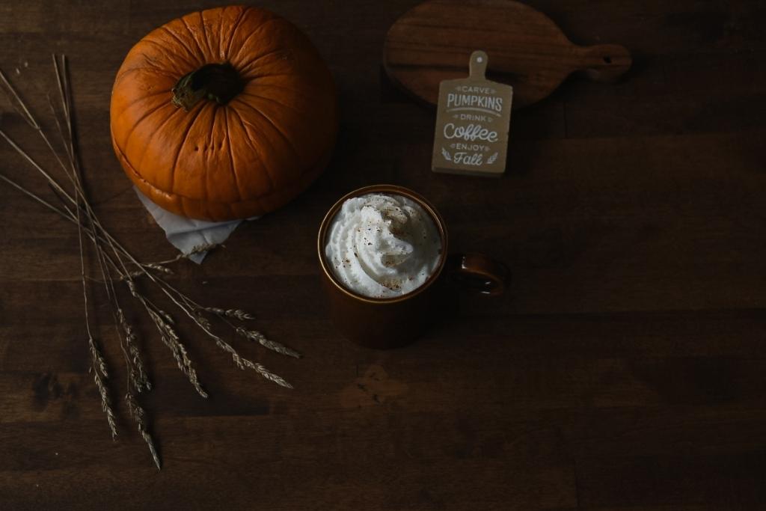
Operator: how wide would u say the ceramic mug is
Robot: around 119 mm
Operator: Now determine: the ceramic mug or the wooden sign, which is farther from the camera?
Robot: the wooden sign
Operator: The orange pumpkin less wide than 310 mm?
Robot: yes
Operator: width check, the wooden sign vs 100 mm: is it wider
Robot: no
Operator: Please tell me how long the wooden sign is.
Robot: around 95 mm
